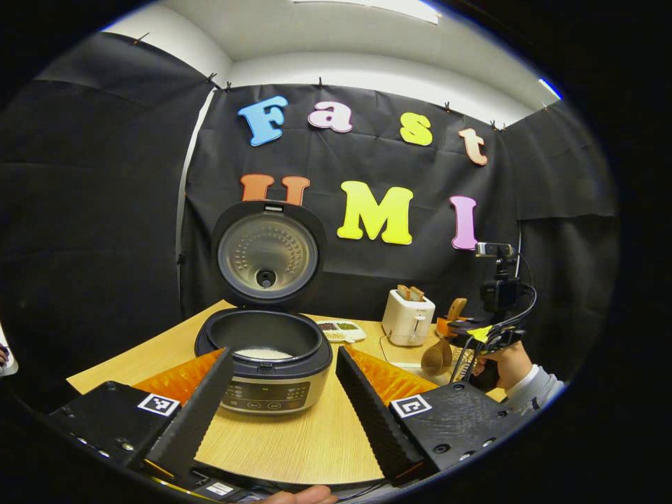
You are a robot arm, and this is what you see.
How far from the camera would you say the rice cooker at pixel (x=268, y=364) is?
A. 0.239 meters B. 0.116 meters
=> A. 0.239 meters
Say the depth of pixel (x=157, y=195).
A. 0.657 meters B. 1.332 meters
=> A. 0.657 meters
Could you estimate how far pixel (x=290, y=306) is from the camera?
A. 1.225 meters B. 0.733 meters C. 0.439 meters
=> C. 0.439 meters
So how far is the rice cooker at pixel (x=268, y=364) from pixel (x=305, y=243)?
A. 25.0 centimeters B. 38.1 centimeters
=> A. 25.0 centimeters
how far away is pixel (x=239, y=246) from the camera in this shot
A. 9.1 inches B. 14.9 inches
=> B. 14.9 inches
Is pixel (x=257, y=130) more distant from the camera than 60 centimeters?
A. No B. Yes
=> B. Yes
